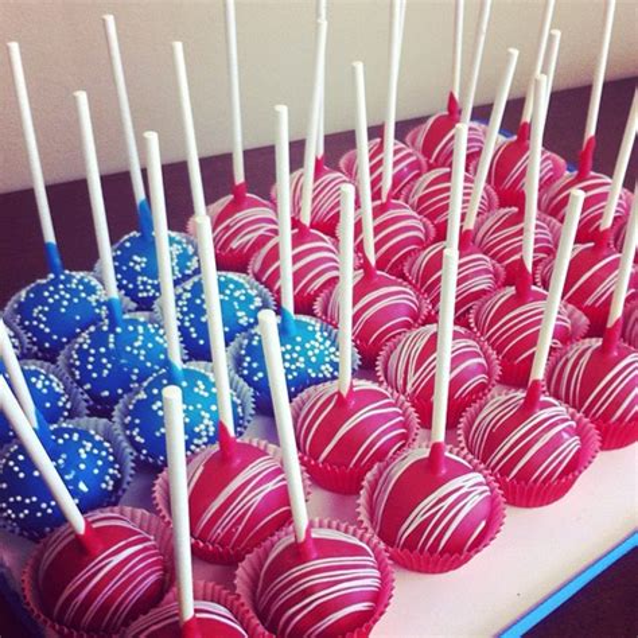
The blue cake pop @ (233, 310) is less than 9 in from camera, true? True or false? False.
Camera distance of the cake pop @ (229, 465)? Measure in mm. ~466 mm.
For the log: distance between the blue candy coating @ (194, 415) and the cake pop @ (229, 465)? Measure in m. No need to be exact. ~0.04 m.
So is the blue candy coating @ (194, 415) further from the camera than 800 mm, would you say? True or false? False.
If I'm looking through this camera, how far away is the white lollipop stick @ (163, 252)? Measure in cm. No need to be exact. ~46 cm.
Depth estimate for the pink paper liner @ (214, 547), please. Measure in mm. ~461 mm.
